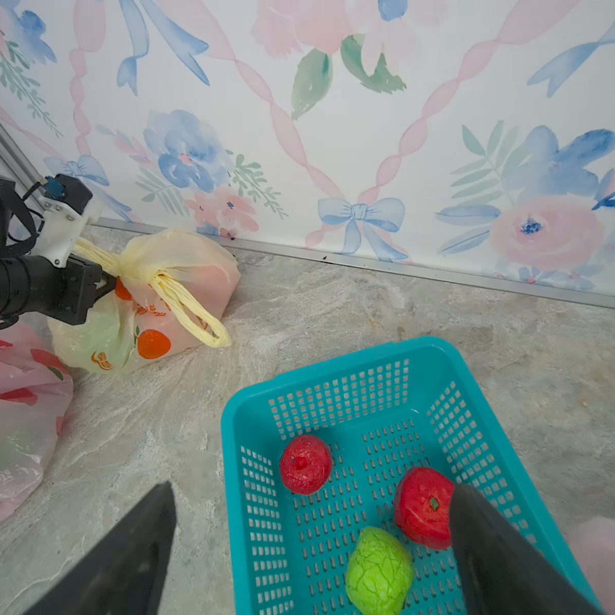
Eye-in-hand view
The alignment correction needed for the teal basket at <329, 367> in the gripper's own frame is 1 centimetre right and 14 centimetres down.
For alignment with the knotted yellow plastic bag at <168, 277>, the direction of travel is left.
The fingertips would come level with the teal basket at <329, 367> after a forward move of 26 centimetres.
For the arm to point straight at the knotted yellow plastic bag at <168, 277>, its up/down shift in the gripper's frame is 9 centimetres down.
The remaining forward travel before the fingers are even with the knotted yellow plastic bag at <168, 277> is 37 centimetres.
